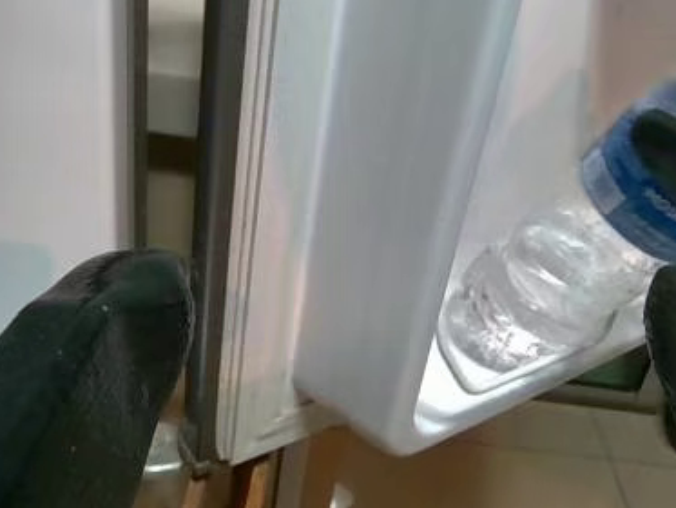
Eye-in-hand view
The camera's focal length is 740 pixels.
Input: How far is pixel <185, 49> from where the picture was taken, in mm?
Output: 260
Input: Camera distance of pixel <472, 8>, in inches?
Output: 8.7
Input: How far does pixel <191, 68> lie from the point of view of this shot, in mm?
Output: 264
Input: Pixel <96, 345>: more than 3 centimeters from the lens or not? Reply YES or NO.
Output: YES
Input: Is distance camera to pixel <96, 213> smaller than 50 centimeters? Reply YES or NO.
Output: YES
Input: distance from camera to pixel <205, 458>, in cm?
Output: 36.1
